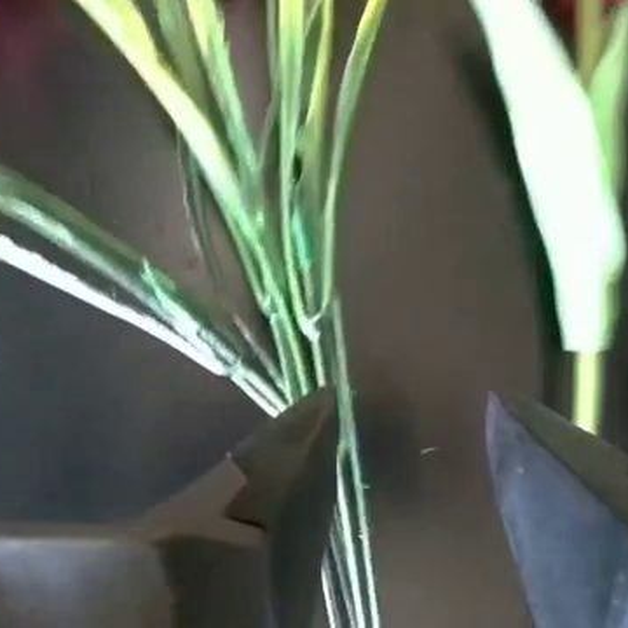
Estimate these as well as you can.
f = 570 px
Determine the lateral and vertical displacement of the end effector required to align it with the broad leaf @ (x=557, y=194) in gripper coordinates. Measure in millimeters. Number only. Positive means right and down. (39, -35)
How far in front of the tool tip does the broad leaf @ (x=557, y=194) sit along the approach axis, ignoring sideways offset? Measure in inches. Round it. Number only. 2
